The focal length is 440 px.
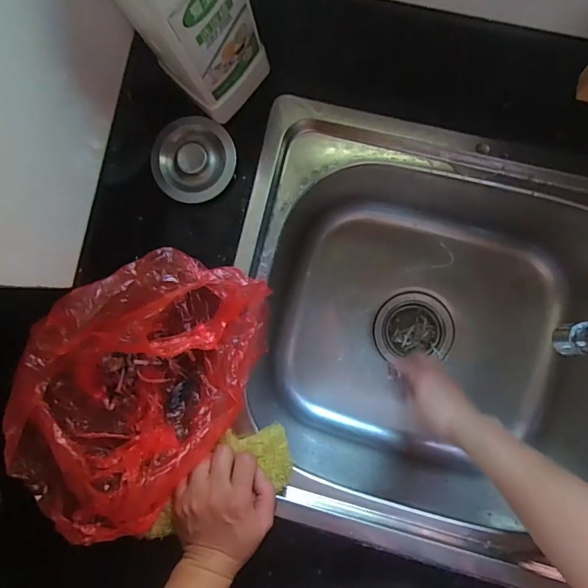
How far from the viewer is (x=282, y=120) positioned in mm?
434

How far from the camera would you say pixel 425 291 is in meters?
0.62

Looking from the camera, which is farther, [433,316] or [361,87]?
[433,316]

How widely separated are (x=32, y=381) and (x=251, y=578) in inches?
11.01

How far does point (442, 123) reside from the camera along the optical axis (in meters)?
0.43

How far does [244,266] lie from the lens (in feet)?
1.43

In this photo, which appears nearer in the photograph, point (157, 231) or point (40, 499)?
point (40, 499)

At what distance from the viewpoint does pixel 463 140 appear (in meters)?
0.43

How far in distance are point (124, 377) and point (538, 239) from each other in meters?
0.52

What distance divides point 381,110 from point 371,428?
0.41 m

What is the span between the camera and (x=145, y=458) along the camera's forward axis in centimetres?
38.9

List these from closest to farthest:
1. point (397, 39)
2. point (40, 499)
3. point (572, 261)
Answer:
1. point (40, 499)
2. point (397, 39)
3. point (572, 261)

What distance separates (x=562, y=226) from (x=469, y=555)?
39.3 cm

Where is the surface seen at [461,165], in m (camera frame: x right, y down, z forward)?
(0.166, -0.127, 0.435)

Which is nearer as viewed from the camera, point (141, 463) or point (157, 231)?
point (141, 463)

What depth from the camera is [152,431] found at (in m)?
0.40

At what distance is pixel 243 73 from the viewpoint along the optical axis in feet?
1.27

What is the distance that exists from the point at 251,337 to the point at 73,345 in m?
0.16

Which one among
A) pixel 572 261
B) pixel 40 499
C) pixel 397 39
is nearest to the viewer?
pixel 40 499

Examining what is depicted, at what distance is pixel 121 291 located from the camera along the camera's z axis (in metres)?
0.35

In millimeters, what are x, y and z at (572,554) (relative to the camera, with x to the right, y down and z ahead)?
(214, 200, 337)

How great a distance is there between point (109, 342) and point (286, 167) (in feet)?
0.77

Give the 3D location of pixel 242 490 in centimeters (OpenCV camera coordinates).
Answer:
(-4.6, 17.8, 39.9)
